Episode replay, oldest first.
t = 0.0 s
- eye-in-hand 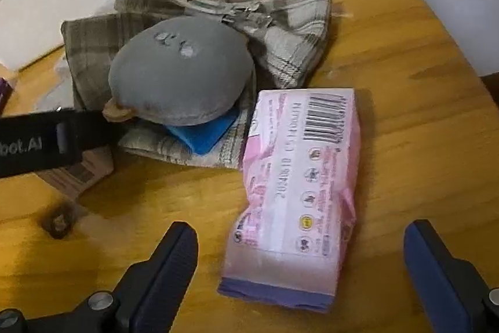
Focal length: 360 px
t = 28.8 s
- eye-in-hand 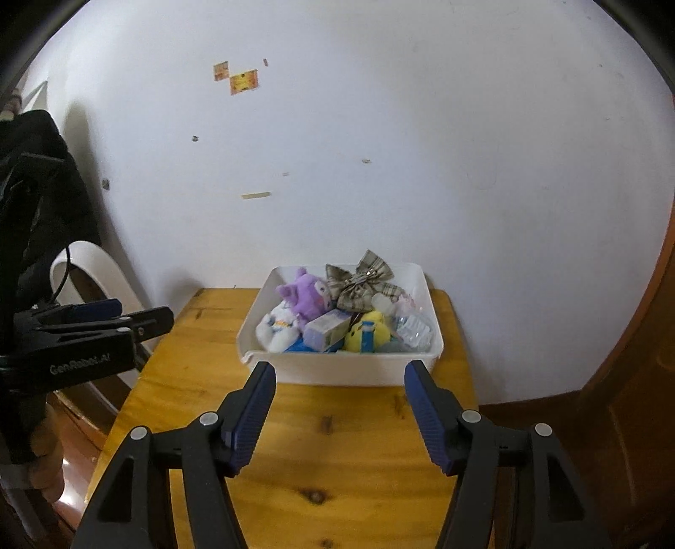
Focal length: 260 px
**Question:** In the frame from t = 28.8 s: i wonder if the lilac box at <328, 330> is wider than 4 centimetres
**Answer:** Yes.

